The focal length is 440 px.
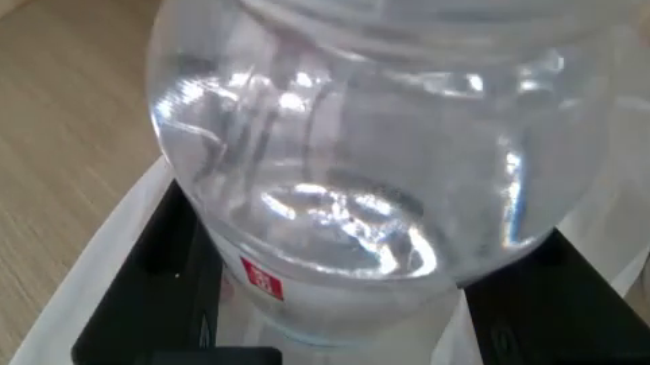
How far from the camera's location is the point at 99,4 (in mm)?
425

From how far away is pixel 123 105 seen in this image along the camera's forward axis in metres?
0.366

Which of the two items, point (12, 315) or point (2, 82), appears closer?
point (12, 315)

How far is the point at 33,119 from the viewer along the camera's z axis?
0.361m

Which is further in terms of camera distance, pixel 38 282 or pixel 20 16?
pixel 20 16

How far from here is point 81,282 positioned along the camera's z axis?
0.736 feet

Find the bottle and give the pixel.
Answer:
(362, 148)

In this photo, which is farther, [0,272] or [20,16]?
[20,16]

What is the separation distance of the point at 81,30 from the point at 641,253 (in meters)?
0.503

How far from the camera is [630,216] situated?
31.6 centimetres

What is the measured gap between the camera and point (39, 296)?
291 millimetres

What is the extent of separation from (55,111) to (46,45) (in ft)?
0.292

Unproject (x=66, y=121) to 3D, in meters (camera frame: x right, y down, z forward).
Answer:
(-0.225, -0.052, 0.359)

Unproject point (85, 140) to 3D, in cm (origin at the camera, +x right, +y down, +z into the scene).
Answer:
(-20.2, -3.5, 35.0)

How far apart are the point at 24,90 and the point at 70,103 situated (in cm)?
5.2

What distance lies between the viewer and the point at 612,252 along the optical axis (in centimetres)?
30.3

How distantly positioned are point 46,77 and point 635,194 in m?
0.494

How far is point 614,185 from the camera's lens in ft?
1.072
